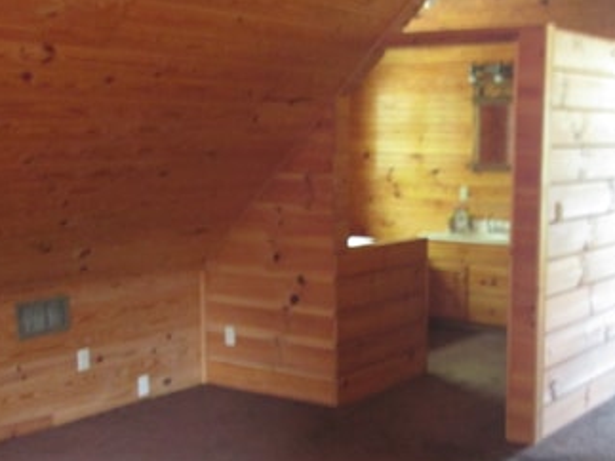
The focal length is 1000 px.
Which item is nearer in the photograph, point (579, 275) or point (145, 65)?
point (145, 65)

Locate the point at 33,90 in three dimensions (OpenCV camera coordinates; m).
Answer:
(-0.91, -0.46, 3.42)

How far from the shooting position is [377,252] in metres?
5.29

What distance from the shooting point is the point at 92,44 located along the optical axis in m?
3.38

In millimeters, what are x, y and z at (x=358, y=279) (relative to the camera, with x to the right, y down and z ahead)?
(266, 252, 5152)

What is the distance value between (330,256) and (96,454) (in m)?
1.49

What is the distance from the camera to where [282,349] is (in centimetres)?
521

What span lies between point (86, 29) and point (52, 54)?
14cm

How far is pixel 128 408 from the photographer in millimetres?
5009

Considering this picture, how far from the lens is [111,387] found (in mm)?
5016

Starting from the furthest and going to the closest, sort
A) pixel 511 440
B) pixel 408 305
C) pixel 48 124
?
pixel 408 305 → pixel 511 440 → pixel 48 124

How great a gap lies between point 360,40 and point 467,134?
2987 mm

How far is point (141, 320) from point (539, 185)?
2156mm

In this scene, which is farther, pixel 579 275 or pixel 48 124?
pixel 579 275

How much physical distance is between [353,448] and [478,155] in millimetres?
3389

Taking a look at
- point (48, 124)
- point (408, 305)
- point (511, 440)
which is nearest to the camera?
point (48, 124)

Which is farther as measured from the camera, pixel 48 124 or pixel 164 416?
pixel 164 416

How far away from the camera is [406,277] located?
18.2 ft

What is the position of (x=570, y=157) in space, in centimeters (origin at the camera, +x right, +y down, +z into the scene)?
(119, -33, 452)

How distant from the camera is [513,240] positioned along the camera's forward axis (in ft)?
14.2

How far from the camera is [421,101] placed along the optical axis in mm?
7464

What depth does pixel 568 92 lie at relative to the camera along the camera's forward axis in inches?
174

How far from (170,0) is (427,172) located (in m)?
4.28
